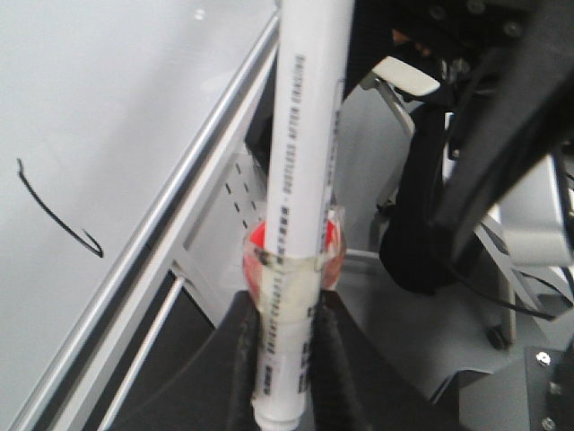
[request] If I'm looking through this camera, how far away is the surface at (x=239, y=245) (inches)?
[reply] 26.0
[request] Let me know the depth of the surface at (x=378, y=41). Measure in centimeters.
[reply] 13.5
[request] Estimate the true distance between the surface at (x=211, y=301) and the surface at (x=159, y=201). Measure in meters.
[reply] 0.184
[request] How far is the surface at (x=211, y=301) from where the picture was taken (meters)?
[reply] 0.592
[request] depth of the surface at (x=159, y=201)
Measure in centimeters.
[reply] 47.1
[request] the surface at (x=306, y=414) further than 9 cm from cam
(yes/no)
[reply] yes
